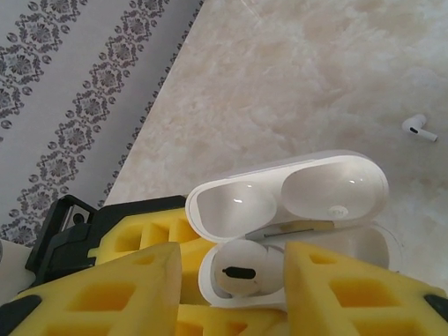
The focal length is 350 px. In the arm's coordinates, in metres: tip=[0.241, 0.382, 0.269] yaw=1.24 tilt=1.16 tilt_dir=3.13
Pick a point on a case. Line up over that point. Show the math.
Case: pixel (289, 194)
Spot straight below the gripper: (246, 263)
Offset right in the image ≈ 0.015 m
Offset up in the image ≈ 0.018 m
Image right, in the arm's axes = (cos(yaw), sin(yaw)) = (cos(1.24), sin(1.24)) = (0.325, 0.946)
Image up, in the arm's axes = (-sin(yaw), cos(yaw)) = (-0.946, 0.325)
Move = offset right · image right + offset up · image up = 0.015 · (0.325, 0.946) + 0.018 · (-0.946, 0.325) = (-0.012, 0.020) m
Goal = tip + move = (0.241, 0.382) + (-0.012, 0.020) = (0.229, 0.402) m
Distance to move = √((-0.012)² + 0.020²) = 0.023 m
Lined up to begin with (within 0.02 m)? 0.023 ≥ 0.02, so no
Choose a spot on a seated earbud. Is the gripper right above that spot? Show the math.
Seated earbud: pixel (243, 269)
Spot straight below the gripper: (246, 263)
Offset right in the image ≈ -0.001 m
Offset up in the image ≈ -0.001 m
Image right, in the arm's axes = (cos(yaw), sin(yaw)) = (cos(1.24), sin(1.24)) = (0.325, 0.946)
Image up, in the arm's axes = (-sin(yaw), cos(yaw)) = (-0.946, 0.325)
Move = offset right · image right + offset up · image up = -0.001 · (0.325, 0.946) + (-0.001) · (-0.946, 0.325) = (0.001, -0.001) m
Goal = tip + move = (0.241, 0.382) + (0.001, -0.001) = (0.242, 0.381) m
Distance to move = √(0.001² + (-0.001)²) = 0.001 m
Lined up (within 0.02 m)? 0.001 < 0.02, so yes
